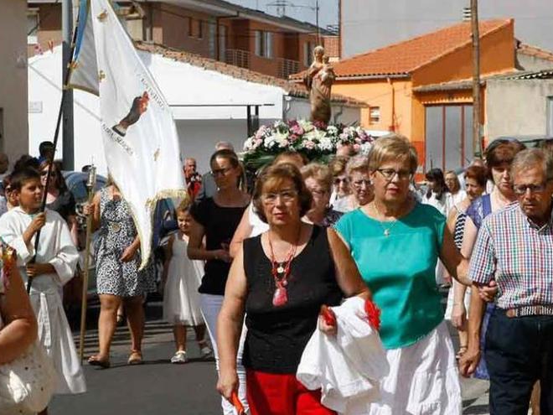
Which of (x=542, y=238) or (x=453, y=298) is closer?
(x=542, y=238)

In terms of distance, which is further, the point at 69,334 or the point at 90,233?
the point at 90,233

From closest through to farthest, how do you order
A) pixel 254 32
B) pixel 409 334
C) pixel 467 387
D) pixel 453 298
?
pixel 409 334 < pixel 453 298 < pixel 467 387 < pixel 254 32

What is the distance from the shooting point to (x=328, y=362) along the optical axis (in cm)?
628

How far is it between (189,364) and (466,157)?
123 feet

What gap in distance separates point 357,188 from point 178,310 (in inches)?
188

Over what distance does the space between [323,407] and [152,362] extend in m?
7.54

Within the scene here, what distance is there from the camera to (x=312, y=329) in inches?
251

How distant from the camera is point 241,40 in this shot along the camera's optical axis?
68806mm

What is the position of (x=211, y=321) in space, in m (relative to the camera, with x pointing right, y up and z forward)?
(-0.41, -0.72, 10.12)

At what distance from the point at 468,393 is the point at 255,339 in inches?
215

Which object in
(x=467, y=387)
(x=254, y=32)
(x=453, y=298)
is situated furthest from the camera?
(x=254, y=32)

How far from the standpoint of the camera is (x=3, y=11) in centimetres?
2888

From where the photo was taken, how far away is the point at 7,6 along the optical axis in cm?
2894

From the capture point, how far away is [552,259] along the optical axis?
743 centimetres

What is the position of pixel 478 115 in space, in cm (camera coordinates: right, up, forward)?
(569, 260, 4528)

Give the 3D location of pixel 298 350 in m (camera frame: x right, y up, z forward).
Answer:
(0.09, -0.57, 6.37)

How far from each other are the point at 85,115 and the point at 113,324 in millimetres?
32950

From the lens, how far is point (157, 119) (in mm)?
12730

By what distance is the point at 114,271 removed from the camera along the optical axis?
13.6m

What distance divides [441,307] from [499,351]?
344 millimetres

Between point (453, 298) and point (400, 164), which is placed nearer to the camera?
point (400, 164)

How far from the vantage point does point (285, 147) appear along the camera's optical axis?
14.8 metres
